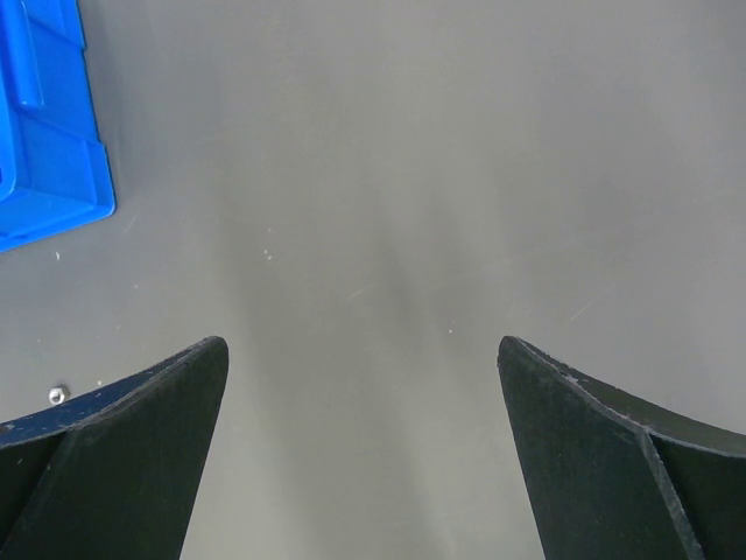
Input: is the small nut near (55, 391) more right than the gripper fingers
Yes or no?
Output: No.
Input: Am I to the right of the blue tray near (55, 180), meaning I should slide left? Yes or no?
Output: Yes.
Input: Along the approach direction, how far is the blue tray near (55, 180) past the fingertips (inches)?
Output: 6.3 inches.
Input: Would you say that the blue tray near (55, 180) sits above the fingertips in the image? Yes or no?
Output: Yes.
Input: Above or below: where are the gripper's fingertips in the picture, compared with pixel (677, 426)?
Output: Above.
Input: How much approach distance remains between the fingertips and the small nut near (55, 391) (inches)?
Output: 3.3 inches.
